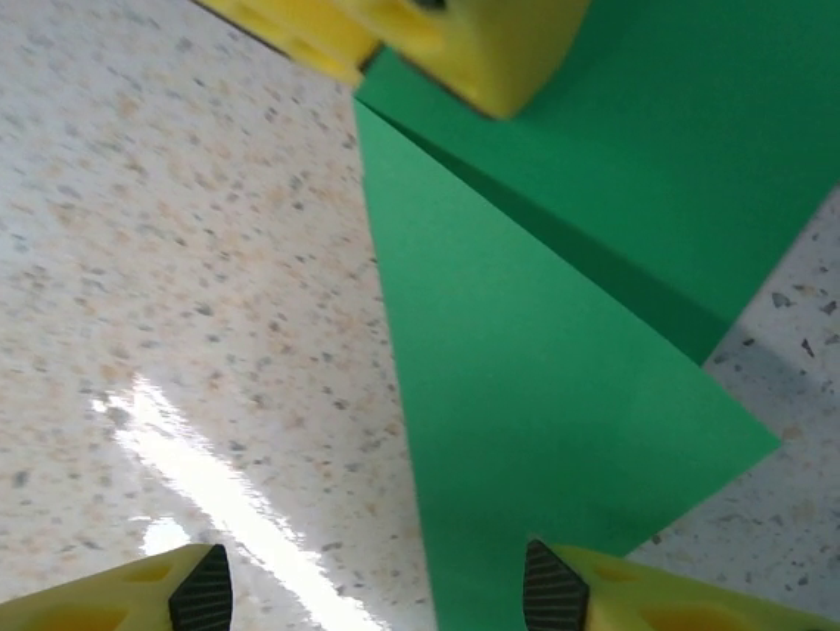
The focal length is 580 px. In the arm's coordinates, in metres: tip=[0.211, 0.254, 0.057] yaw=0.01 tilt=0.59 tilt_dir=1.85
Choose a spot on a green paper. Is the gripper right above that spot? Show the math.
Green paper: pixel (563, 426)
Where the gripper would land: (412, 523)
Offset right in the image ≈ 0.035 m
Offset up in the image ≈ 0.023 m
Image right, in the arm's axes = (cos(yaw), sin(yaw)) = (cos(0.01), sin(0.01)) = (1.000, 0.010)
Image up, in the arm's axes = (-sin(yaw), cos(yaw)) = (-0.010, 1.000)
Move = offset right × image right + offset up × image up = 0.035 × (1.000, 0.010) + 0.023 × (-0.010, 1.000) = (0.035, 0.023) m
New position = tip + move = (0.211, 0.254) + (0.035, 0.023) = (0.246, 0.277) m
Distance to move = √(0.035² + 0.023²) = 0.042 m
Lined up (within 0.02 m)? 0.042 ≥ 0.02, so no
